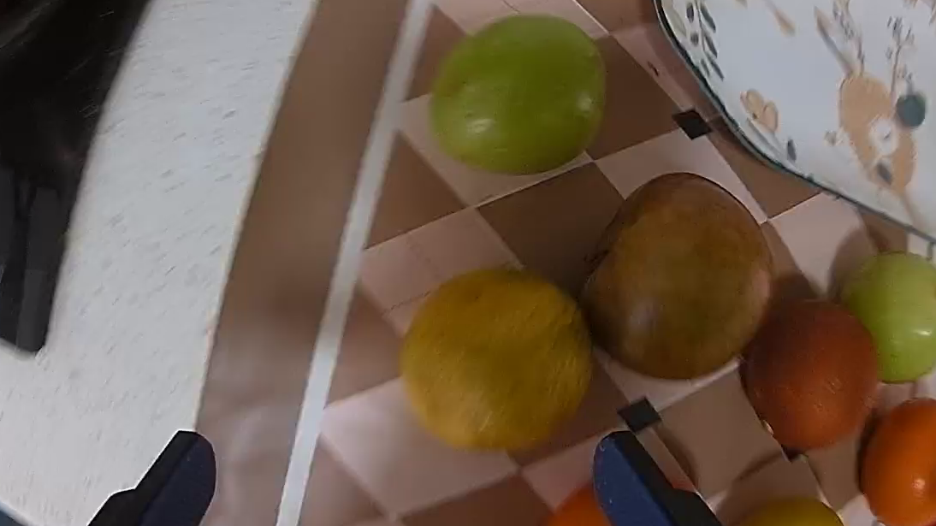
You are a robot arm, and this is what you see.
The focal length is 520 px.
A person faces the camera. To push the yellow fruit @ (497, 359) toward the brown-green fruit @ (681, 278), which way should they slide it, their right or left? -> left
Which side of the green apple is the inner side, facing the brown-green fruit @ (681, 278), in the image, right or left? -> right
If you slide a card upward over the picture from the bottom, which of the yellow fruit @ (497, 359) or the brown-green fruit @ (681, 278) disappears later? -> the brown-green fruit
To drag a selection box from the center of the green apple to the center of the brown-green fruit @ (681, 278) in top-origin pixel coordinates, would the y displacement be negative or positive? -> positive
